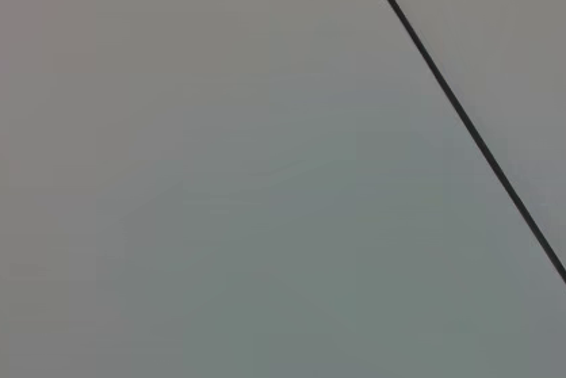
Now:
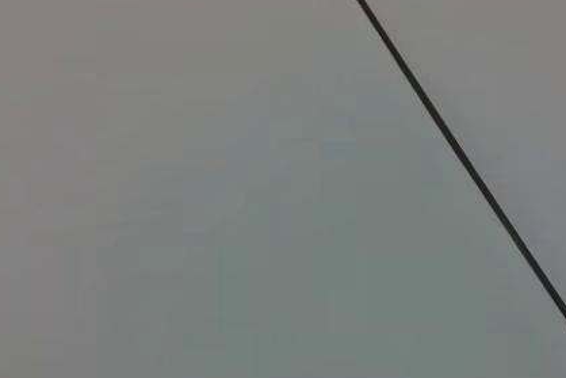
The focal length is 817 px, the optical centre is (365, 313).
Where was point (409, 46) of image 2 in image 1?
[449, 64]
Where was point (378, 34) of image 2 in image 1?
[419, 52]
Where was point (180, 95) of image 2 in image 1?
[227, 108]
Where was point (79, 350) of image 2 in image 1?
[126, 349]
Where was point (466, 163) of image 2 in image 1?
[502, 178]
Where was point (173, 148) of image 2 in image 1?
[220, 158]
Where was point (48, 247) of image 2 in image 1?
[98, 250]
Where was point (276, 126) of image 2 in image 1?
[319, 139]
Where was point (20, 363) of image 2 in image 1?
[70, 361]
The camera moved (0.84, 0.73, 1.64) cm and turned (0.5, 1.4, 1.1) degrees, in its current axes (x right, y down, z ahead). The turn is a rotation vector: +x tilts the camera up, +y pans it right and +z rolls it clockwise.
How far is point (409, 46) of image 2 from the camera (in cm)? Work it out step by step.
Same point in image 1: (449, 64)
Lens distortion: small
Without the rotation = (449, 64) rotated by (-0.5, -1.4, -1.1) degrees = (424, 71)
Parallax in y = 71 - 46 = 25 px
Pixels from centre = 71 - 313 = -242 px
Depth = (focal length × move down - pixels from centre × move ahead) / parallax = (817 × 0.73 - (-242) × 1.64) / 25 = (596.41 - (-396.88)) / 25 = 993.29 / 25 = 39.7 cm
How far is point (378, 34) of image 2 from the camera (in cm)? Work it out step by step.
Same point in image 1: (419, 52)
Lens distortion: small
Without the rotation = (419, 52) rotated by (-0.5, -1.4, -1.1) degrees = (394, 59)
Parallax in y = 59 - 34 = 25 px
Pixels from centre = 59 - 313 = -254 px
Depth = (focal length × move down - pixels from centre × move ahead) / parallax = (817 × 0.73 - (-254) × 1.64) / 25 = (596.41 - (-416.56)) / 25 = 1012.97 / 25 = 40.5 cm
